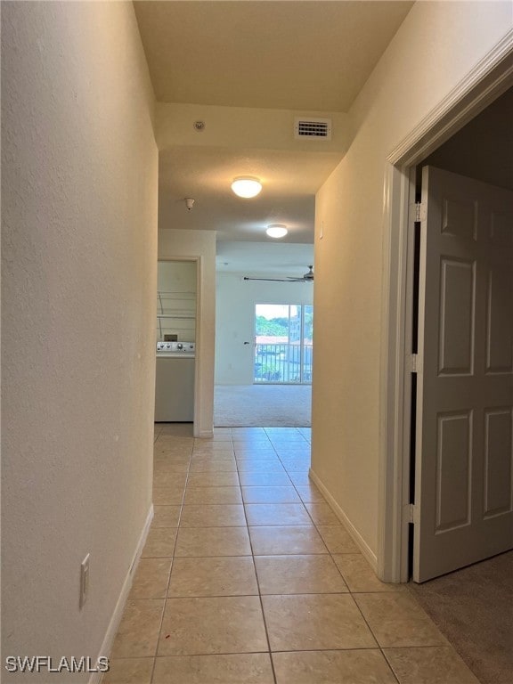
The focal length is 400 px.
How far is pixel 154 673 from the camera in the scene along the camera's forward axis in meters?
1.35

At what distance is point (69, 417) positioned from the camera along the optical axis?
1.02 m

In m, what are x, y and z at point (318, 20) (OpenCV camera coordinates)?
(0.27, -1.40, 1.73)

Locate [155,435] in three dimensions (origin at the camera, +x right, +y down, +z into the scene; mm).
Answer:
(-1176, 1094, 4645)

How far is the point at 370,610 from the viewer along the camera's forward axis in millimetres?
1689

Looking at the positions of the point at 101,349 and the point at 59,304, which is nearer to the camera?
the point at 59,304

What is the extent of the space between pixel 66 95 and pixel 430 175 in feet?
5.10

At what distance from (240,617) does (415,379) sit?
50.3 inches

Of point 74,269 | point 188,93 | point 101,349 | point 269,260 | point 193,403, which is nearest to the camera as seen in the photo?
point 74,269

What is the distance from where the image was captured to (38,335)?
83 centimetres

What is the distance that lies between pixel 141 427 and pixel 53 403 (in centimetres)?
119

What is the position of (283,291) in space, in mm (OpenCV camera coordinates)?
(648, -1200, 9516)

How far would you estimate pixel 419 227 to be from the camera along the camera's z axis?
6.14 feet

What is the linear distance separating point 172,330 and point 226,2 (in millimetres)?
4715

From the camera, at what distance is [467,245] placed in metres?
1.98

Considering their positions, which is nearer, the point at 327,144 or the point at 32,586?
the point at 32,586

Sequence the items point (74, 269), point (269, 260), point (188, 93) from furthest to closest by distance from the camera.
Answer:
1. point (269, 260)
2. point (188, 93)
3. point (74, 269)

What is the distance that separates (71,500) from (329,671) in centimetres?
108

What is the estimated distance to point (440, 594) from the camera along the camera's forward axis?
1.81 meters

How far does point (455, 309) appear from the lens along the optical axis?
6.35 ft

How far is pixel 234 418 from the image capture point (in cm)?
569

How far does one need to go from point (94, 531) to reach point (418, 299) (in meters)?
1.63
